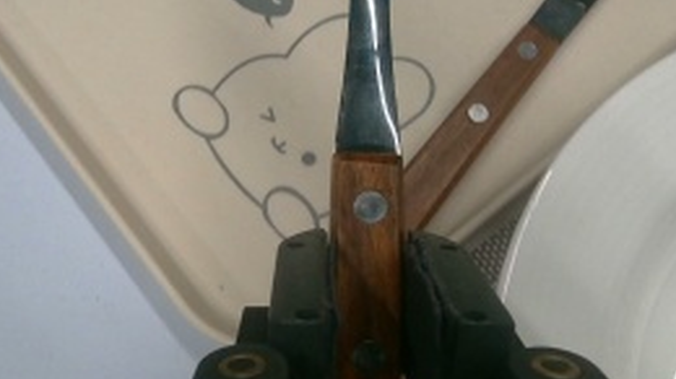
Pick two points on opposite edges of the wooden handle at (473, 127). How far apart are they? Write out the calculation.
Actual span ~ 1.2 cm
Opposite edges: (453, 112), (486, 137)
Span in the image = sqrt((486 - 453)**2 + (137 - 112)**2) = 41 px
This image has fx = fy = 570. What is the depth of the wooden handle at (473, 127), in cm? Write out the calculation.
Depth = focal length * actual span / span in the image = 570 * 1.2 / 41 = 16.7 cm
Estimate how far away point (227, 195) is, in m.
0.174
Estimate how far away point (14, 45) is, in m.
0.190
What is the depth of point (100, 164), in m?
0.177
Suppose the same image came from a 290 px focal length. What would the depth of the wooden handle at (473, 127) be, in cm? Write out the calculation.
Depth = focal length * actual span / span in the image = 290 * 1.2 / 41 = 8.5 cm
